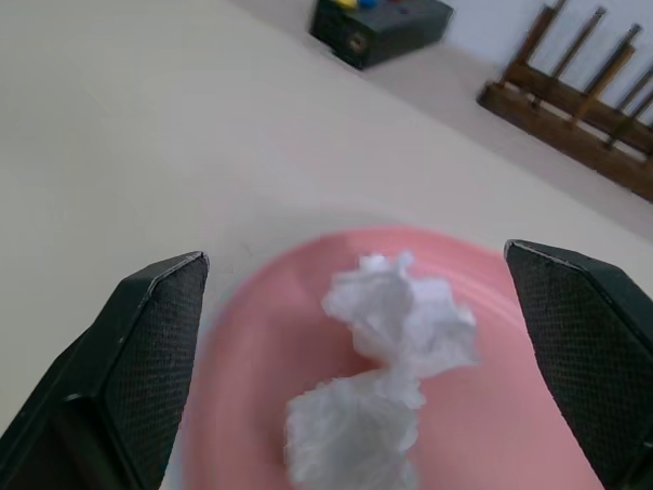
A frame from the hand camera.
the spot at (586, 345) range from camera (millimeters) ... 73
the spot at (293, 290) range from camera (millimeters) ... 186
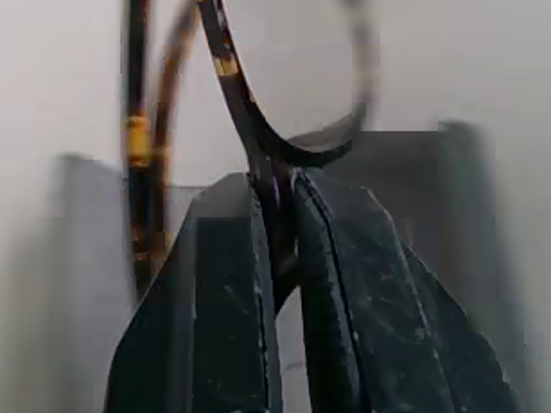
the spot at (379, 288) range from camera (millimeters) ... 71
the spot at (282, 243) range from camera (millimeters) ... 95
